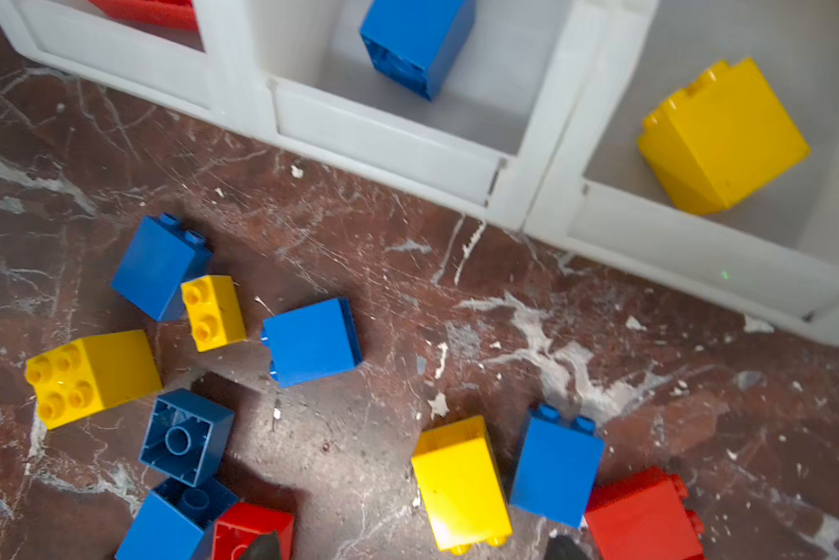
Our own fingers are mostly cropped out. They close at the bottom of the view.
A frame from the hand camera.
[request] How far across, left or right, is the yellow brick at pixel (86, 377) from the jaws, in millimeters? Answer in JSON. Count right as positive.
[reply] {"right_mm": -146}
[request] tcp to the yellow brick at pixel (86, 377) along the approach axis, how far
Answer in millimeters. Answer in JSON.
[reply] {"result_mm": 96}
